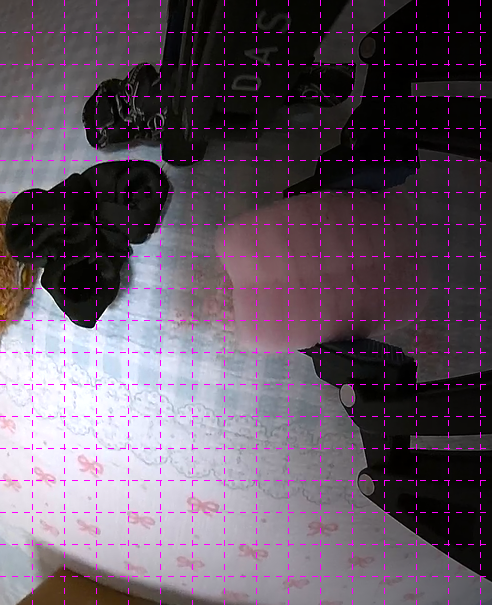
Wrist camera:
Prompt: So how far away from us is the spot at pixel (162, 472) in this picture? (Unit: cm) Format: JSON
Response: {"answer_cm": 12.5}

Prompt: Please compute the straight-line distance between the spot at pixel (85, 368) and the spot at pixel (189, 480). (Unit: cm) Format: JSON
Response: {"answer_cm": 7.0}

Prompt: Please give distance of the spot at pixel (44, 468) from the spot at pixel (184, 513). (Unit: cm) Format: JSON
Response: {"answer_cm": 8.0}

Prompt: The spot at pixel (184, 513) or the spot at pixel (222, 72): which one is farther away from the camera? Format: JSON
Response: {"answer": "spot at pixel (184, 513)"}

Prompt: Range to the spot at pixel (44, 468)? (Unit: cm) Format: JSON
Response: {"answer_cm": 12.7}

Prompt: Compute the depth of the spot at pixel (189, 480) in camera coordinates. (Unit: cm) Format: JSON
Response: {"answer_cm": 12.5}

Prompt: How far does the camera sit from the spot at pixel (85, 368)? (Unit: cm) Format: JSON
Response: {"answer_cm": 12.5}

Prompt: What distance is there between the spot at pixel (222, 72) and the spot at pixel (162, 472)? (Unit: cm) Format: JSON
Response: {"answer_cm": 15.4}

